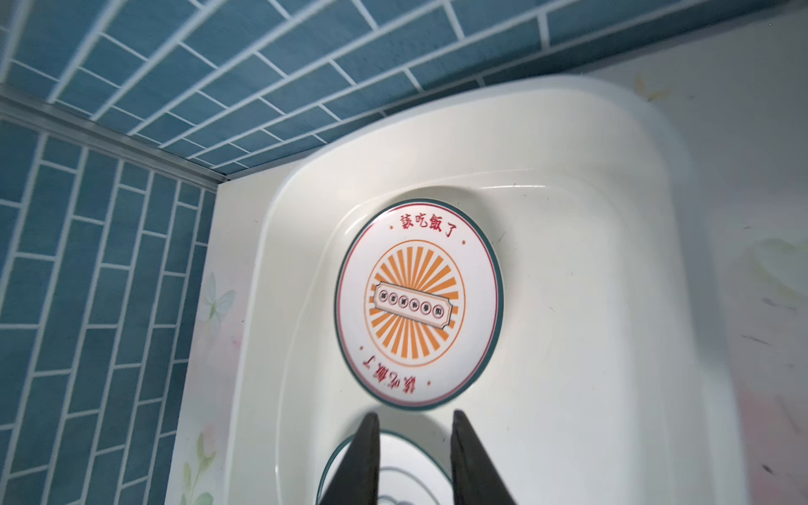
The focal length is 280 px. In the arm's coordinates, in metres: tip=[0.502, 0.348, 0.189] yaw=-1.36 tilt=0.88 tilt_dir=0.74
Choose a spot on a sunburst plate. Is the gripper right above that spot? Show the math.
Sunburst plate: pixel (420, 301)
Going straight down, the gripper lands at: (513, 378)
Gap right in the picture ≈ -0.078 m
Gap up in the picture ≈ 0.062 m
Picture right, in the arm's axes = (cos(yaw), sin(yaw)) = (cos(-1.36), sin(-1.36)) = (0.209, -0.978)
Picture up, in the arm's axes = (-sin(yaw), cos(yaw)) = (0.978, 0.209)
Move = gap right * picture right + gap up * picture up = -0.078 * (0.209, -0.978) + 0.062 * (0.978, 0.209) = (0.044, 0.089) m
New position = tip + move = (0.502, 0.348) + (0.044, 0.089) = (0.546, 0.437) m
Distance to move = sqrt(0.044^2 + 0.089^2) = 0.099 m
Lined up (within 0.02 m)? 0.099 >= 0.02, so no
